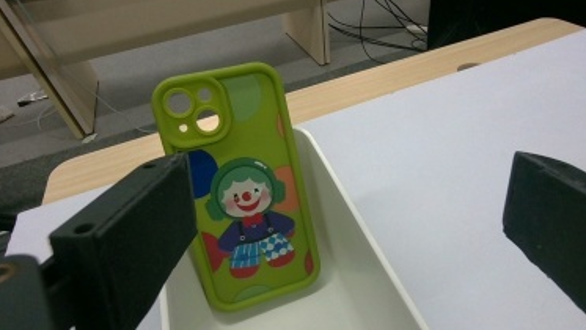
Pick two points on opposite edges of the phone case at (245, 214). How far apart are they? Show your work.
Actual size ~ 14.9 cm
Edges: (210, 71), (267, 300)
Apparent size = sqrt((267 - 210)**2 + (300 - 71)**2) = 236 px
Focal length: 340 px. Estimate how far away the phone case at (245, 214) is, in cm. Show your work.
Distance from the camera = focal length * actual size / apparent size = 340 * 14.9 / 236 = 21.5 cm
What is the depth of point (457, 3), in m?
1.362
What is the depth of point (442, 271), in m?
0.238
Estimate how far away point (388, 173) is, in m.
0.313
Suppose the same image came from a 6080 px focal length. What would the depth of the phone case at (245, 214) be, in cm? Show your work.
Distance from the camera = focal length * actual size / apparent size = 6080 * 14.9 / 236 = 383.9 cm
